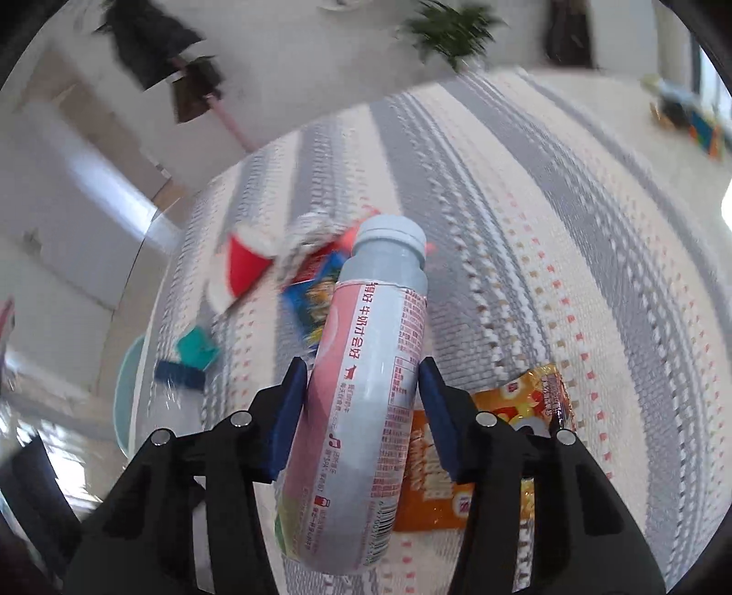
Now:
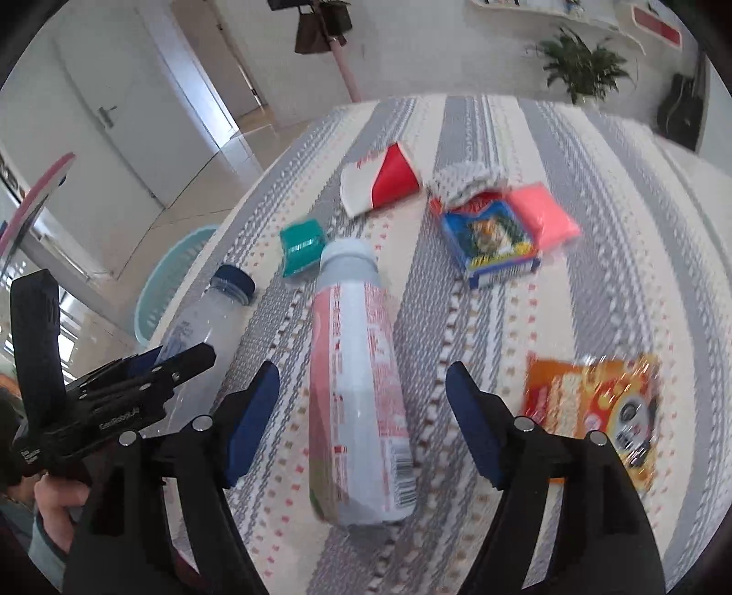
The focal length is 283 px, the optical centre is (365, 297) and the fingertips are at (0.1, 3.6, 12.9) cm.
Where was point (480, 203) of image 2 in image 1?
[314, 263]
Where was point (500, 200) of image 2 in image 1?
[334, 250]
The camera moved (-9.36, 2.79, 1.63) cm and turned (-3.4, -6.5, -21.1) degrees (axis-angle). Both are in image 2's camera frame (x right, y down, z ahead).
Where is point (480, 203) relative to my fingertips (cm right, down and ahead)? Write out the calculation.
Match in image 1: (314, 263)
Lens distortion: too large to triangulate
Estimated depth: about 20.9 cm
Right of the camera: about 9.4 cm
Down from the camera: about -7.7 cm
Offset = (right, down, depth) - fingertips = (9.4, -7.7, 20.9) - (0.1, 3.6, 12.9) = (9.3, -11.3, 8.0) cm
Would the fingertips close on that exact spot? no
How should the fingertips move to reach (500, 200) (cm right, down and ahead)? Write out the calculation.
Match in image 1: (334, 250)
Lens distortion: too large to triangulate
Estimated depth: about 20.5 cm
Right of the camera: about 11.2 cm
Down from the camera: about -8.0 cm
Offset = (right, down, depth) - fingertips = (11.2, -8.0, 20.5) - (0.1, 3.6, 12.9) = (11.1, -11.6, 7.6) cm
Would the fingertips close on that exact spot? no
